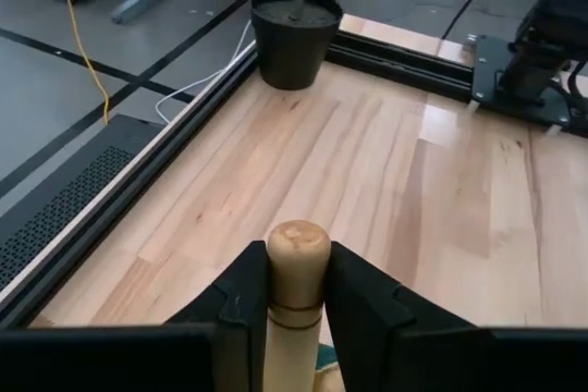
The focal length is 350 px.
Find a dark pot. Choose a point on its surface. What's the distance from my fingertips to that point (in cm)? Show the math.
Where the fingertips would meet: pixel (296, 260), depth ≈ 11.0 cm
Dark pot: pixel (289, 38), depth ≈ 42.8 cm
Forward = object depth - fingertip depth = 42.8 - 11.0 = 31.8 cm
Right of the fingertips ≈ 2.0 cm
Down from the fingertips ≈ -21.5 cm
Total distance = √(forward² + right² + down²) = √(31.8² + 2.0² + (-21.5)²) = 38.4 cm
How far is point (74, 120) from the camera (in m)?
1.658
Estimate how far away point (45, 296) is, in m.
0.285
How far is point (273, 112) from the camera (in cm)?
46.4
